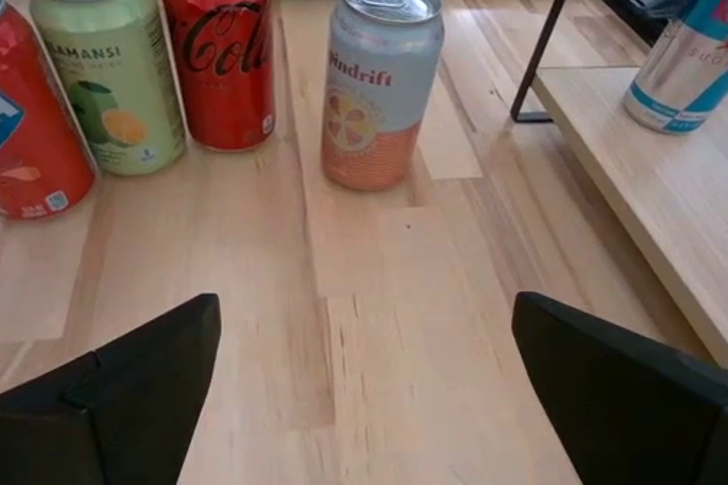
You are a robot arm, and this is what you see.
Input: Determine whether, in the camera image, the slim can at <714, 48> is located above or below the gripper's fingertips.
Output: above
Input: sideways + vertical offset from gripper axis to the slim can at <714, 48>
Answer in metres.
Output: right: 0.216m / up: 0.061m
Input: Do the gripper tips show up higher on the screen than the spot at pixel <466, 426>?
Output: yes
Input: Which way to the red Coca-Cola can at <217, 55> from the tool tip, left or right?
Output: left
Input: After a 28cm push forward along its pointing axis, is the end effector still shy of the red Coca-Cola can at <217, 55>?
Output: no
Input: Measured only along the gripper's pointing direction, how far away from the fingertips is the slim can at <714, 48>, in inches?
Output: about 7.7in
